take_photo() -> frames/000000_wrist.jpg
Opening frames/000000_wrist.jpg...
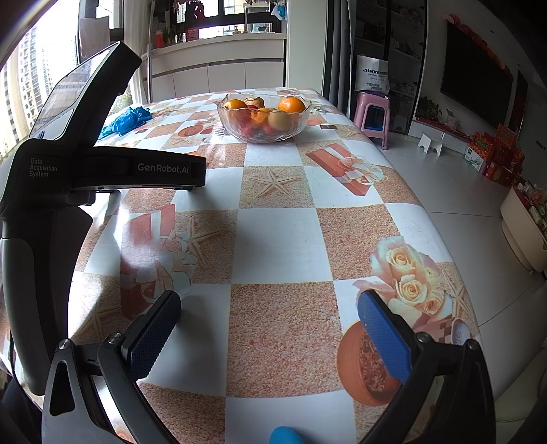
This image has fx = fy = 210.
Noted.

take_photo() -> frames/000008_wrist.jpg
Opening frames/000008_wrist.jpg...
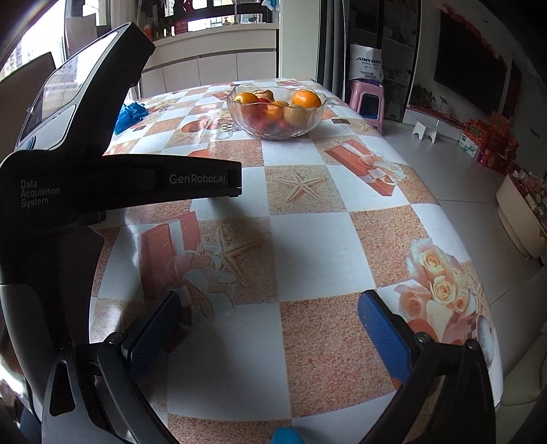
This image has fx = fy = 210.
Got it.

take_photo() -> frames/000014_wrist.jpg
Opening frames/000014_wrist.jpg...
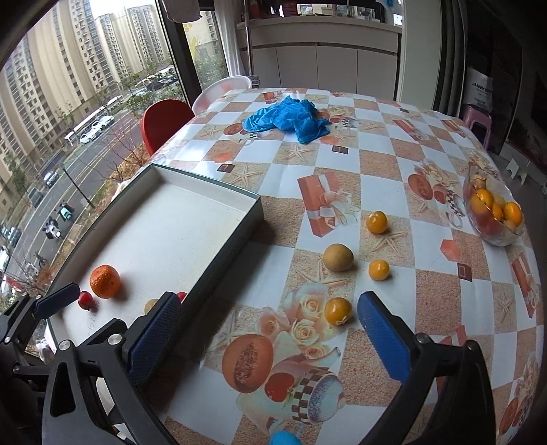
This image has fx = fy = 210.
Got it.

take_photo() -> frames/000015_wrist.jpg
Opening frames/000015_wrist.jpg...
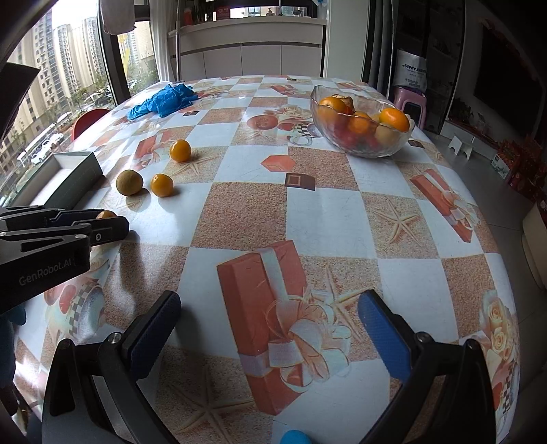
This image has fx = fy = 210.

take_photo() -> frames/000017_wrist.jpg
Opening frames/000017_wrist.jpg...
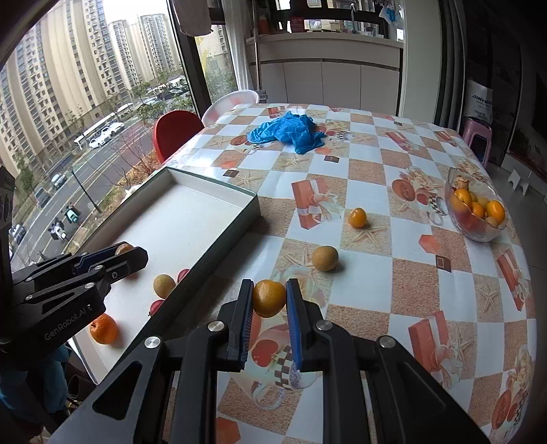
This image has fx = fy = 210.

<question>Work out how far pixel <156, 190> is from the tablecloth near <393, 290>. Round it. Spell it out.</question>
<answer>thirty-nine centimetres</answer>
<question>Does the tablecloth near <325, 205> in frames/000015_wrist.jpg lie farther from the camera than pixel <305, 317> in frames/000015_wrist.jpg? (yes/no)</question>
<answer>yes</answer>
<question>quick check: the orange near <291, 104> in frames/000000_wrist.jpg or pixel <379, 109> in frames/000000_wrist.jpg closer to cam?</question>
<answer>the orange near <291, 104> in frames/000000_wrist.jpg</answer>
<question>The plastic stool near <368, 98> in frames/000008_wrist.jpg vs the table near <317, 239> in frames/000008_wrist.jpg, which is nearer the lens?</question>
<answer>the table</answer>
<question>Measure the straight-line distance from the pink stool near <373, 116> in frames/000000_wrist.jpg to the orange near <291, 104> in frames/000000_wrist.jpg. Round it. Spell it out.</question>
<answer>one hundred sixty centimetres</answer>
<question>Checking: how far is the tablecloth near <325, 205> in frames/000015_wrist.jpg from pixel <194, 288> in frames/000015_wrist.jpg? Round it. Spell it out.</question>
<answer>eleven centimetres</answer>
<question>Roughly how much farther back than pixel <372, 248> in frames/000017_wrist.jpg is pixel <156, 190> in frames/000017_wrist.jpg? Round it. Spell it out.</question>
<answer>eleven centimetres</answer>
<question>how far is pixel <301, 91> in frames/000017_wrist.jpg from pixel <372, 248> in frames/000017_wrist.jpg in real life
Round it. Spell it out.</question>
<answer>one hundred fifty-eight centimetres</answer>
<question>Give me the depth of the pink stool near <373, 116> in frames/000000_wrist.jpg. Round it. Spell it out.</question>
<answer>one hundred thirty-five centimetres</answer>
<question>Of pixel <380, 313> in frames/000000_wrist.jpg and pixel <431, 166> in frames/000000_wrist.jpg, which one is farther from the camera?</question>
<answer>pixel <431, 166> in frames/000000_wrist.jpg</answer>
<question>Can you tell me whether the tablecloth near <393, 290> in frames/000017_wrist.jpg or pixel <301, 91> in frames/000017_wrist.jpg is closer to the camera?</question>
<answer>the tablecloth near <393, 290> in frames/000017_wrist.jpg</answer>
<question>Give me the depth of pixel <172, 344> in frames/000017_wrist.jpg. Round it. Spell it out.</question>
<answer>seven centimetres</answer>
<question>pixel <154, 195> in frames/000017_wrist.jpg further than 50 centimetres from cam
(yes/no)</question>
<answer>no</answer>
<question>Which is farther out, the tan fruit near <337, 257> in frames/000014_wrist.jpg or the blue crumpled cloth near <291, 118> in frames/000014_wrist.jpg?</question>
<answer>the blue crumpled cloth</answer>
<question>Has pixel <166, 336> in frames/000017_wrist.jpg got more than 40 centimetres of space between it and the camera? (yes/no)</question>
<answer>no</answer>
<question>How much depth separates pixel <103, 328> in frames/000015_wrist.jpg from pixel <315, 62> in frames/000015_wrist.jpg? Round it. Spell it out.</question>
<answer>one hundred centimetres</answer>
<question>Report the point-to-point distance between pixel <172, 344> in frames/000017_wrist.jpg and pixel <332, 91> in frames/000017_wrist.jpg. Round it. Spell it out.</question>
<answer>one hundred seventy centimetres</answer>
